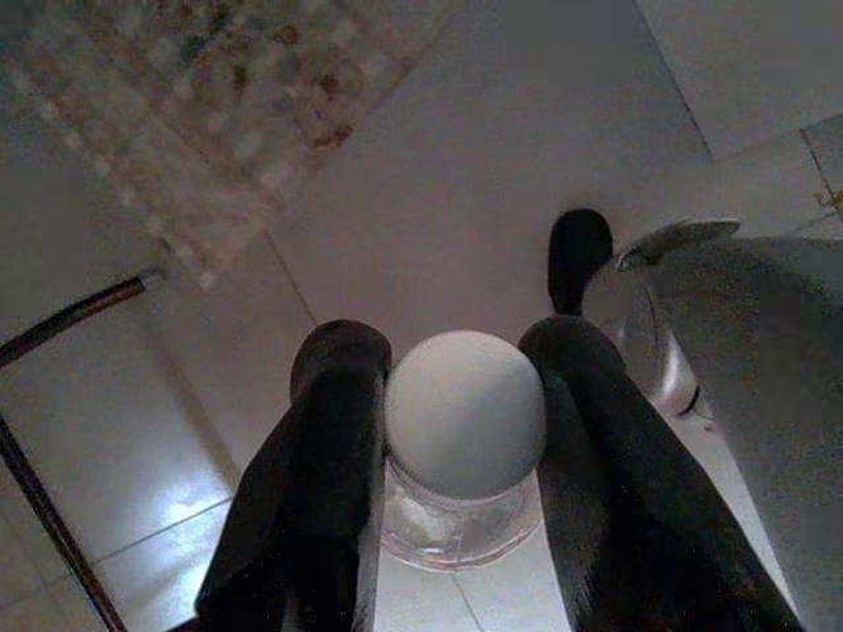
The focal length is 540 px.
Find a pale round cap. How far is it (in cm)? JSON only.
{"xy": [464, 394], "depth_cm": 8.2}
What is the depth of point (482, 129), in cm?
61.4
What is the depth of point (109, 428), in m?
0.734
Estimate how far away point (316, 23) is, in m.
0.617
